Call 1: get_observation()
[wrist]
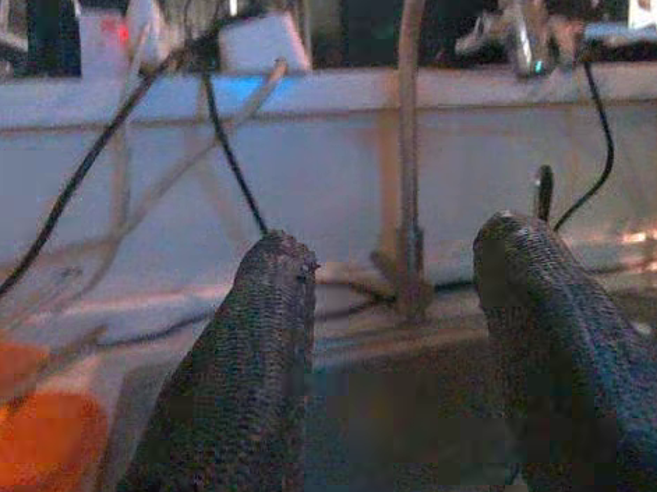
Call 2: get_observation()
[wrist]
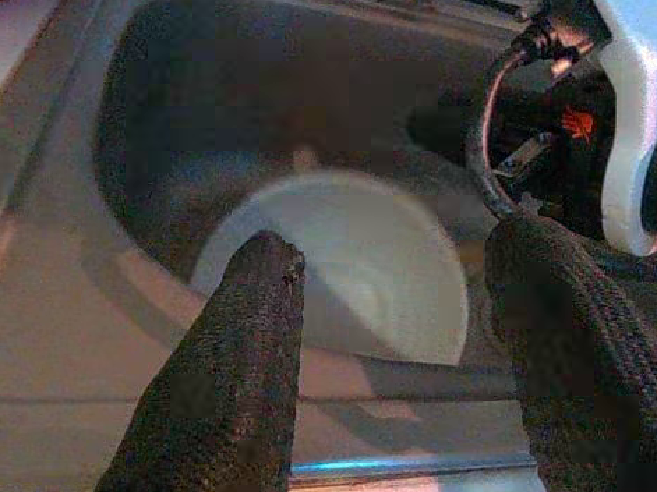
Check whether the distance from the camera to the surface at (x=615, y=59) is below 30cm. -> yes
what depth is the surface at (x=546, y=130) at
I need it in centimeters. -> 20
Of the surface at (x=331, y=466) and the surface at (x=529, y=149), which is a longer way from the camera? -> surface at (x=529, y=149)
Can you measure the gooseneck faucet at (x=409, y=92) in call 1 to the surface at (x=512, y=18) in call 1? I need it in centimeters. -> 17
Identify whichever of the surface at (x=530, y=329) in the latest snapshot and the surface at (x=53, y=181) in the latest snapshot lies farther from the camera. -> surface at (x=53, y=181) in the latest snapshot
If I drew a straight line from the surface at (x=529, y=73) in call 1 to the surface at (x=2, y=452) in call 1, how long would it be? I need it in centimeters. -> 39
